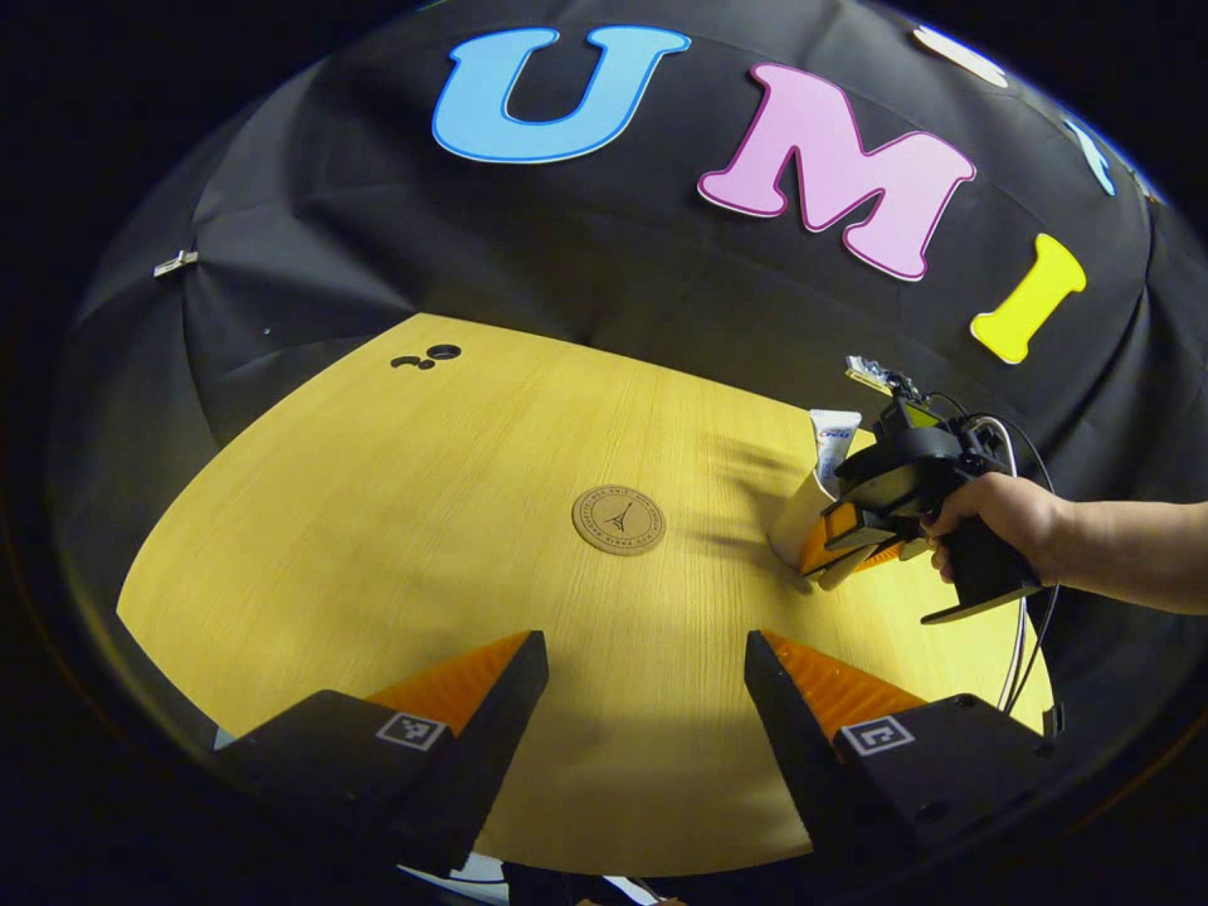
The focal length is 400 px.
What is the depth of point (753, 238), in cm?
45.1
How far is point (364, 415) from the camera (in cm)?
37.2
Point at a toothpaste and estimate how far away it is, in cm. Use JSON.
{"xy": [834, 423], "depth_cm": 32.9}
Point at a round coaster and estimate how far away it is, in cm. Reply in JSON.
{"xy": [617, 514], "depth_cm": 37.6}
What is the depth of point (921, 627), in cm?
35.8
